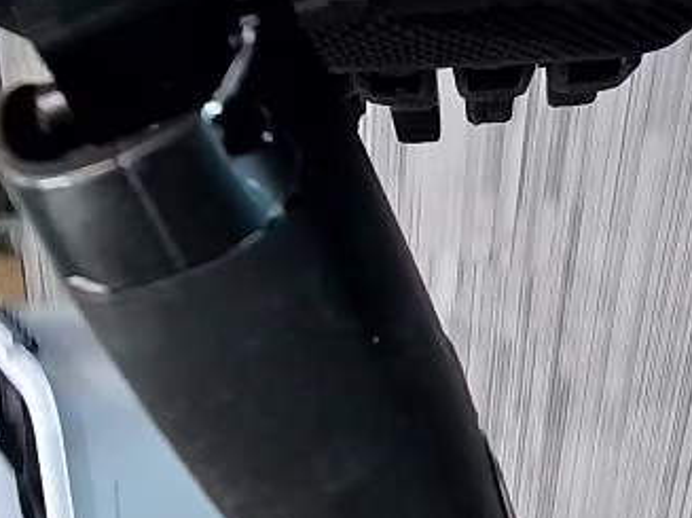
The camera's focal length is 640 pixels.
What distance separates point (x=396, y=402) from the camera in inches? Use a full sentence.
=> Point (x=396, y=402) lies at roughly 3 inches from the camera.
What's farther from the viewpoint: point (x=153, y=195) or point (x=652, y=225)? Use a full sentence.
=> Of point (x=153, y=195) and point (x=652, y=225), the camera is farther from point (x=652, y=225).
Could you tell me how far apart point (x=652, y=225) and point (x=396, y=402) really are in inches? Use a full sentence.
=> Point (x=652, y=225) and point (x=396, y=402) sit about 25 inches from each other.
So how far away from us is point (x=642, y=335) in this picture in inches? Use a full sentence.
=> The distance from the camera to point (x=642, y=335) is 26 inches.
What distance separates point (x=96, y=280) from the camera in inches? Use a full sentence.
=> Point (x=96, y=280) lies at roughly 3 inches from the camera.
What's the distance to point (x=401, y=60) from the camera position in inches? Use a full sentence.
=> Point (x=401, y=60) lies at roughly 3 inches from the camera.
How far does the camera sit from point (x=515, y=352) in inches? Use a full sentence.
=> Point (x=515, y=352) sits 32 inches from the camera.
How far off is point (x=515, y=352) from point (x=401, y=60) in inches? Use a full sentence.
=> The distance separating point (x=401, y=60) and point (x=515, y=352) is roughly 30 inches.
